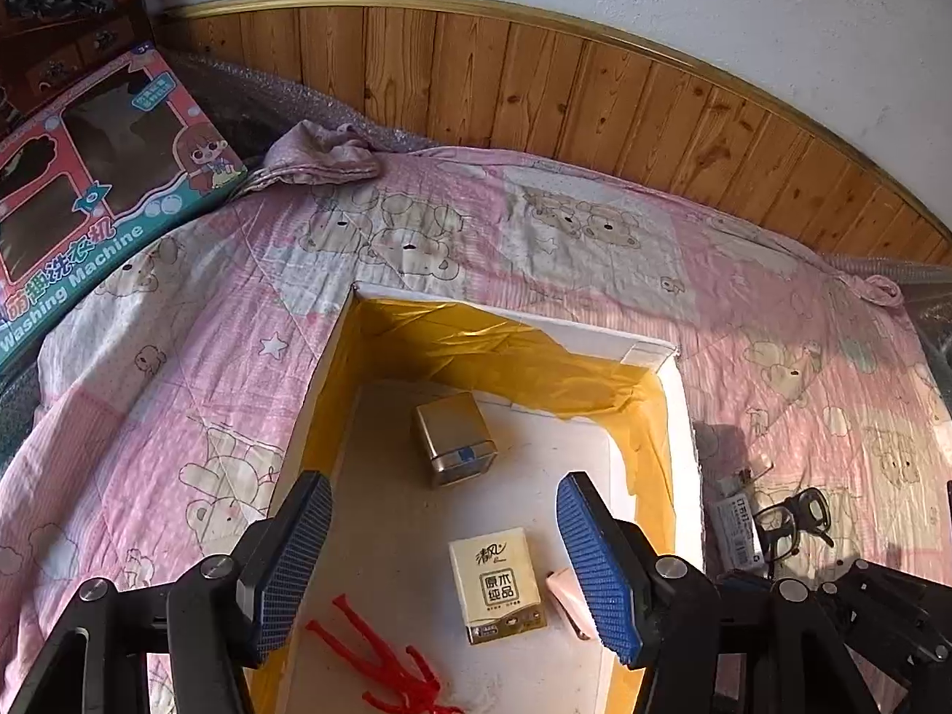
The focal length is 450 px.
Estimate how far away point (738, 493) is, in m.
0.344
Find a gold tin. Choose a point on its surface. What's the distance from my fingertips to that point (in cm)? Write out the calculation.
Where the fingertips would meet: pixel (442, 478), depth: about 13.1 cm
Gold tin: pixel (454, 440), depth: about 30.4 cm
Ahead = object depth - fingertip depth = 30.4 - 13.1 = 17.3 cm
Right of the fingertips: about 0.8 cm
Down from the fingertips: about 1.9 cm
Total distance = sqrt(ahead^2 + right^2 + down^2) = sqrt(17.3^2 + 0.8^2 + 1.9^2) = 17.4 cm
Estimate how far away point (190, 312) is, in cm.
39.4
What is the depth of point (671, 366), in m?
0.274
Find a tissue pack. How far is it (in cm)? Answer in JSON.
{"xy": [497, 585], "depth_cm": 27.0}
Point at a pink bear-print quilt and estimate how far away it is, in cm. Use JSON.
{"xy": [167, 393], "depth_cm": 35.1}
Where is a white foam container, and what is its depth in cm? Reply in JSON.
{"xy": [677, 421], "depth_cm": 25.6}
